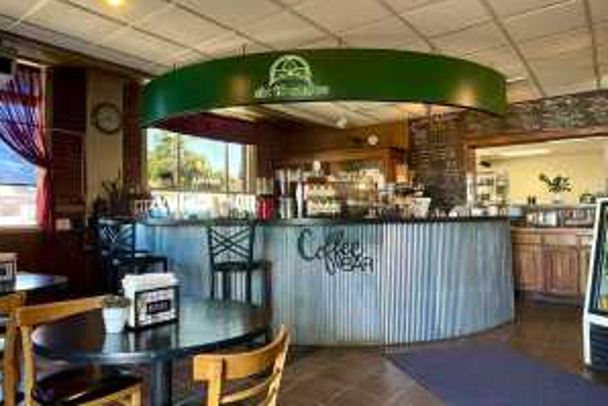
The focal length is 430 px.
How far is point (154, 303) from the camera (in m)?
1.996
